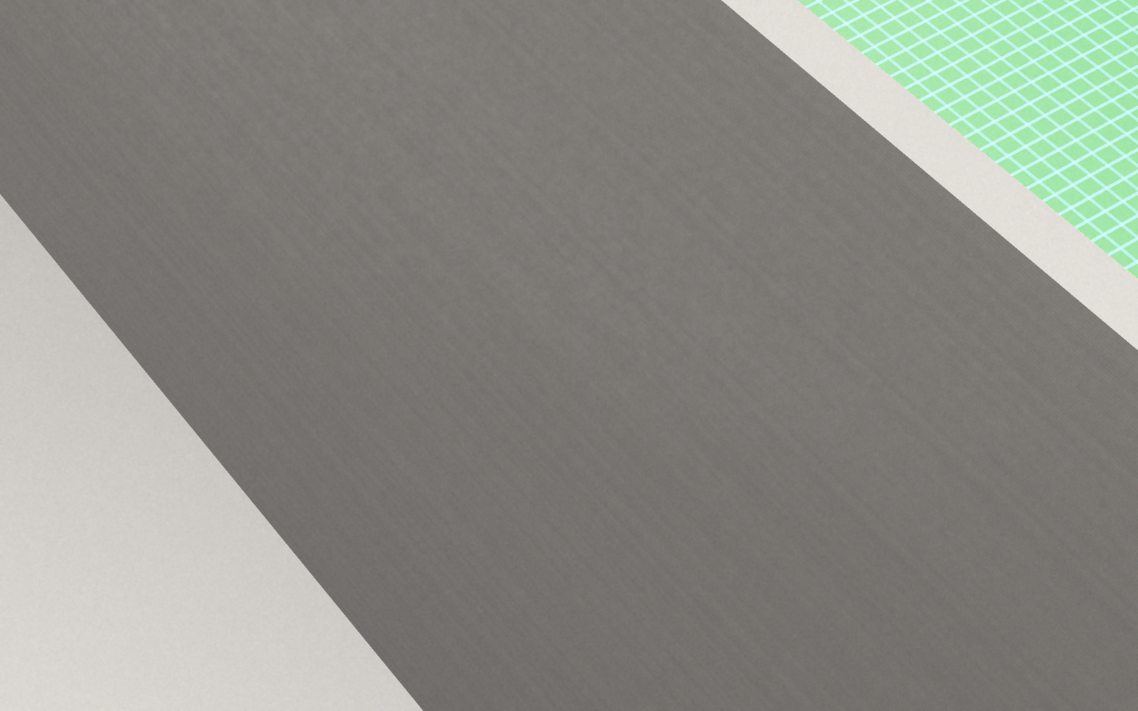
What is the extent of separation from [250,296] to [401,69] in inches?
4.34

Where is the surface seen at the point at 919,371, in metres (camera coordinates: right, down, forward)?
(0.035, 0.002, 0.269)

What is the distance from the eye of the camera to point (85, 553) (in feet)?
1.647

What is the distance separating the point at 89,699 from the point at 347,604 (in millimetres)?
49

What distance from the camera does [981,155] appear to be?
252 millimetres

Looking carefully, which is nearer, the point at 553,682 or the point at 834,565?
the point at 834,565

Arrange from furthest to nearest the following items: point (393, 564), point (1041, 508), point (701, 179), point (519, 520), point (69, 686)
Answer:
point (69, 686)
point (393, 564)
point (519, 520)
point (701, 179)
point (1041, 508)

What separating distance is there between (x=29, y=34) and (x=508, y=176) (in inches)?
7.38

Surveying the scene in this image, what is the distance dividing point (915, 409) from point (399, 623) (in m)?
0.205

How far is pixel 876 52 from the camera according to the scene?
5.037 ft

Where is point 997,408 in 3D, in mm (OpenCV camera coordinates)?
(42, 5, 259)

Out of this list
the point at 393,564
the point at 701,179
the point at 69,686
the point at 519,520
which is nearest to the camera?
the point at 701,179

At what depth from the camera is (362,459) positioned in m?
0.438

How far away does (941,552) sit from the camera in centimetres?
28.2

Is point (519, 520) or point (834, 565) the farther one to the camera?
point (519, 520)

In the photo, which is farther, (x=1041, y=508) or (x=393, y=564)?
(x=393, y=564)

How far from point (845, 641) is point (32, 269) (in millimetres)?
287

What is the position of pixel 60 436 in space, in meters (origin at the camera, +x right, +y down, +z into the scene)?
(-0.100, 0.016, 0.522)

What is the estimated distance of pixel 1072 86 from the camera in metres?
1.510

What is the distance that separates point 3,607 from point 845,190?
0.892 ft

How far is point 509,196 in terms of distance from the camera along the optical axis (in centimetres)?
33.7

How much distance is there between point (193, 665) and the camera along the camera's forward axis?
19.03 inches

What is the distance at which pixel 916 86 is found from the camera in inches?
59.61
